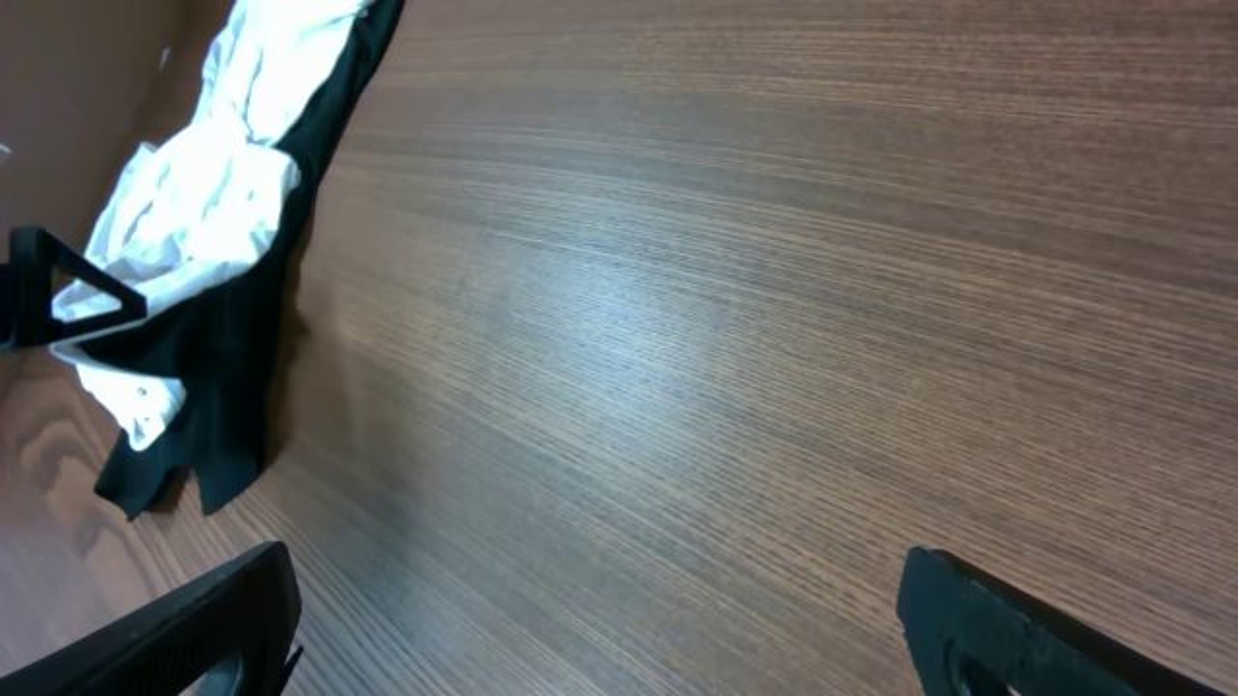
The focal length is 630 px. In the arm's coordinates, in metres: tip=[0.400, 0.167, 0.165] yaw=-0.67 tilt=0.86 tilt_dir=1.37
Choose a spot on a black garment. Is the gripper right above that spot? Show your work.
Black garment: pixel (204, 345)
Spot straight below the gripper: (822, 560)
Offset right in the image ≈ -0.391 m
Offset up in the image ≈ 0.133 m
Image right, in the arm's axes = (cos(yaw), sin(yaw)) = (cos(-0.67), sin(-0.67)) = (0.784, -0.621)
Image up, in the arm's axes = (-sin(yaw), cos(yaw)) = (0.621, 0.784)
Move = offset right · image right + offset up · image up = -0.391 · (0.784, -0.621) + 0.133 · (0.621, 0.784) = (-0.224, 0.347) m
Target = tip + move = (0.400, 0.167) + (-0.224, 0.347) = (0.176, 0.514) m
Distance to move = √((-0.224)² + 0.347²) = 0.413 m
Lined up (within 0.02 m)? 0.413 ≥ 0.02, so no
